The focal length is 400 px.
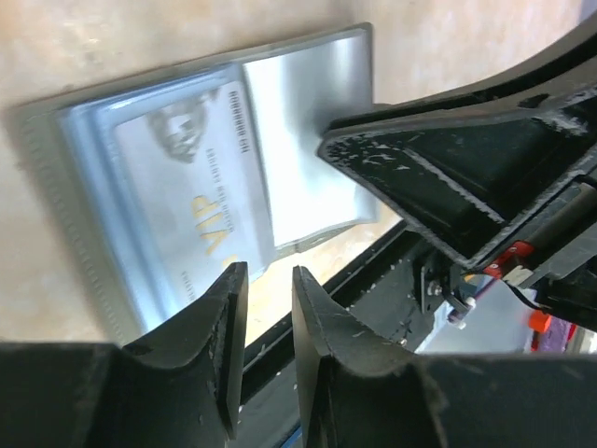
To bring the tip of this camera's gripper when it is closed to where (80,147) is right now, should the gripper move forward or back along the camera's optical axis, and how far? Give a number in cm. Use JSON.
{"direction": "back", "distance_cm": 2.7}

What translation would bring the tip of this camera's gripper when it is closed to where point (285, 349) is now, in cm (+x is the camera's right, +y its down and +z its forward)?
(0.3, 6.0, 10.7)

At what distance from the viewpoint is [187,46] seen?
14.9 cm

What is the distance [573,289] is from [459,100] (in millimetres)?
213

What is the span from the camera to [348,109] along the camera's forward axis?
0.631ft

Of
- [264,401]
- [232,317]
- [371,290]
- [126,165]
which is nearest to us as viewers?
[232,317]

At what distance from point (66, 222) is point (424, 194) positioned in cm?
14.0

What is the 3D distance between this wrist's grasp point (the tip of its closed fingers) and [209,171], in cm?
4.7

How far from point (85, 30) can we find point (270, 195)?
0.097m

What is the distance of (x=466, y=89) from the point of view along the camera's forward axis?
174 millimetres

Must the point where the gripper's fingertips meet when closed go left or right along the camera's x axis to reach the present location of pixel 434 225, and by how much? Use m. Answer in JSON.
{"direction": "right", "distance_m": 0.069}

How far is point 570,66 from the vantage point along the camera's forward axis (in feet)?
0.508

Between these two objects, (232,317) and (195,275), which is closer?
(232,317)

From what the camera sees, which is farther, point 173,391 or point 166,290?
point 166,290

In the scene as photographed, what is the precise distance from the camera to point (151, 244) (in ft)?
0.488

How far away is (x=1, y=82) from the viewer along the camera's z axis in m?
0.110

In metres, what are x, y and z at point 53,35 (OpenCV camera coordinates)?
(-0.075, -0.058, 0.116)

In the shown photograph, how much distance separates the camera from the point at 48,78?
0.389 feet

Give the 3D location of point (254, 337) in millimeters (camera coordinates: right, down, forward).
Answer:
(-25, 63, 223)

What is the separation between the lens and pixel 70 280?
0.140m

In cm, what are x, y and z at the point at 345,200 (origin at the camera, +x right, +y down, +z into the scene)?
(2.5, -1.3, 22.6)

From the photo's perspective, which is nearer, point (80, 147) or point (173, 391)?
point (173, 391)

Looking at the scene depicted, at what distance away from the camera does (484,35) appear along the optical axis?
0.319 m

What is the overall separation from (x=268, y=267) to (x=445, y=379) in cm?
16.8

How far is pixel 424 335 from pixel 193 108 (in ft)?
1.055

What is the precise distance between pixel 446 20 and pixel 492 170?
16.2 cm

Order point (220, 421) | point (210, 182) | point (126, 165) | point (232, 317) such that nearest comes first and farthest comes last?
point (220, 421)
point (232, 317)
point (126, 165)
point (210, 182)
